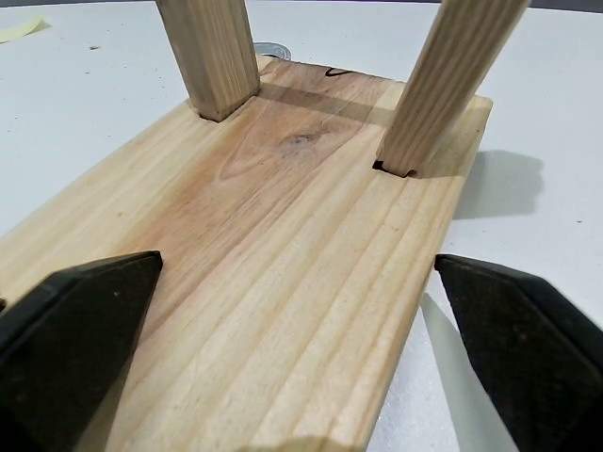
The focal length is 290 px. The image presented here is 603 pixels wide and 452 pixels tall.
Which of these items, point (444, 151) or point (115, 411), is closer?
point (115, 411)

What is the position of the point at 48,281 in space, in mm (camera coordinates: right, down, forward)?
(-57, 9, 64)

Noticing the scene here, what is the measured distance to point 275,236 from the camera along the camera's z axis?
105 mm

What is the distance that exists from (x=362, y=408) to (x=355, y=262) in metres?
0.043

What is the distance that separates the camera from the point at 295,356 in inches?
3.15

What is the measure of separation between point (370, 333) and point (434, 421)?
0.113ft

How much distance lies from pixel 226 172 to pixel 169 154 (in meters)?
0.032

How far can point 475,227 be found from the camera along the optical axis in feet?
0.407

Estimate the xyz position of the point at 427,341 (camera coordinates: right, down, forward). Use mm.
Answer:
(45, 35, 101)

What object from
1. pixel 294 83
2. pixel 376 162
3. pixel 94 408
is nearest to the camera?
pixel 94 408

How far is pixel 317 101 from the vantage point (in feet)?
0.496

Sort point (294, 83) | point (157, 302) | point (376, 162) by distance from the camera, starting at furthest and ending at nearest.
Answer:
point (294, 83)
point (376, 162)
point (157, 302)

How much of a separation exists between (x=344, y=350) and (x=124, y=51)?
1.052 ft

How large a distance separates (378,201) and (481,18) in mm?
59

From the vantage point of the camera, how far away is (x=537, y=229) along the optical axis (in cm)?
12.1

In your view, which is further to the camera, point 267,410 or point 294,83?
point 294,83

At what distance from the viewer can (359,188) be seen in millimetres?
115

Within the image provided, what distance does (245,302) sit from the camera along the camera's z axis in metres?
0.091

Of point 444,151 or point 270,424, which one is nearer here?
point 270,424

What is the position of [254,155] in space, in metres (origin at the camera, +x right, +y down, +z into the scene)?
(-0.021, -0.040, 0.131)

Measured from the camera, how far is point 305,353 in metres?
0.080

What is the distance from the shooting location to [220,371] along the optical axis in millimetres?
80

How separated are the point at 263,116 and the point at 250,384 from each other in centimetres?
12.5
